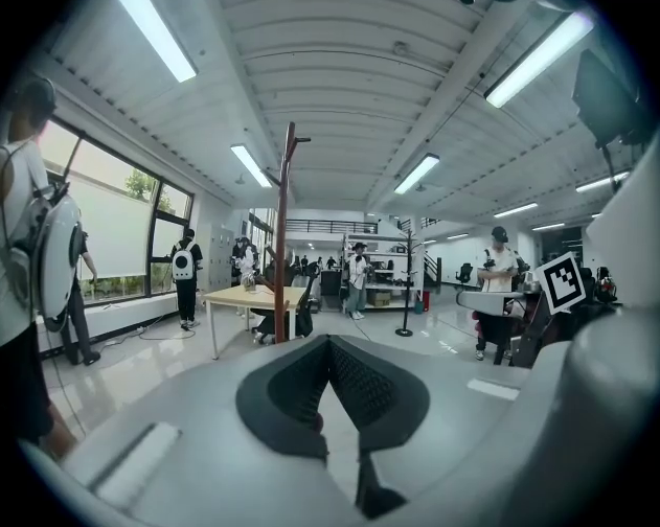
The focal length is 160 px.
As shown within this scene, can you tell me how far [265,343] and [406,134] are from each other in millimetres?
3311

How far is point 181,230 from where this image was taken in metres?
2.507

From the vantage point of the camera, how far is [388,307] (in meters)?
3.751

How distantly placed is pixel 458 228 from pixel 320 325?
5633 mm

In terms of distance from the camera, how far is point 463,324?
2.509m

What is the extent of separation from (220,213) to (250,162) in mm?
2318

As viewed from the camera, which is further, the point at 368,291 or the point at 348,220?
the point at 348,220

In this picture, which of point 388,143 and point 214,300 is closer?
point 214,300

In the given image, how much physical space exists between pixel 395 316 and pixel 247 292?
2.964 m

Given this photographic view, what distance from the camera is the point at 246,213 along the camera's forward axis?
4.722 m

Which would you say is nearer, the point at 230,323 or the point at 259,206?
the point at 230,323

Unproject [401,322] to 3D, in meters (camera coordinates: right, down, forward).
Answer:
(1.390, 1.160, 2.868)

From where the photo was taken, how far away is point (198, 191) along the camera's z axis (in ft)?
8.634

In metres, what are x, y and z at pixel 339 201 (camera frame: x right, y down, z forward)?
(0.253, -1.653, 4.027)

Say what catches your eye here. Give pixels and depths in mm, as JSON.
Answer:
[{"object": "coat rack", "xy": [281, 236], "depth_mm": 529}]

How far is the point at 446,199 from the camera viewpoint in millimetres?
3308

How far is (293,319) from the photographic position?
4.637 ft

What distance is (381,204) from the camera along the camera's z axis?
3.828m
